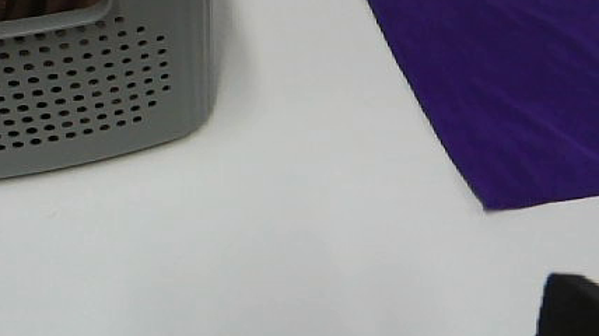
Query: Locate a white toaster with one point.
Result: I can't spot any white toaster.
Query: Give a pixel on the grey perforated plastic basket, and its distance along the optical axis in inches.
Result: column 27, row 77, 15in
